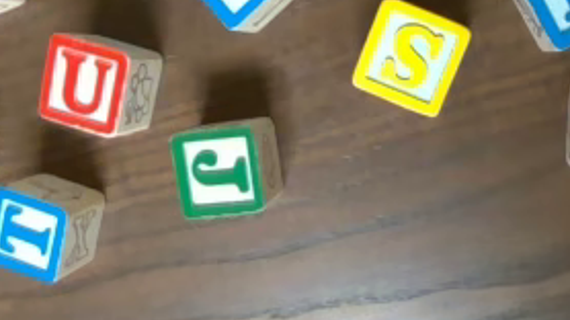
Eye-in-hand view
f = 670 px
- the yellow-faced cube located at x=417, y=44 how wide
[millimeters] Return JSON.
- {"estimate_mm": 29}
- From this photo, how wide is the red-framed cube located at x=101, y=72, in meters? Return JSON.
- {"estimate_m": 0.038}
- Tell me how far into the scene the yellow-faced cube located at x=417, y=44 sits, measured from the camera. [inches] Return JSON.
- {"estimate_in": 8.2}
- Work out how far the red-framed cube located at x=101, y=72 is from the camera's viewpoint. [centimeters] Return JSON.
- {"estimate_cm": 22.8}
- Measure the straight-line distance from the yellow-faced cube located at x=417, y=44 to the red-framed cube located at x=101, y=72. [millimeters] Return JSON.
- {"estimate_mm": 107}
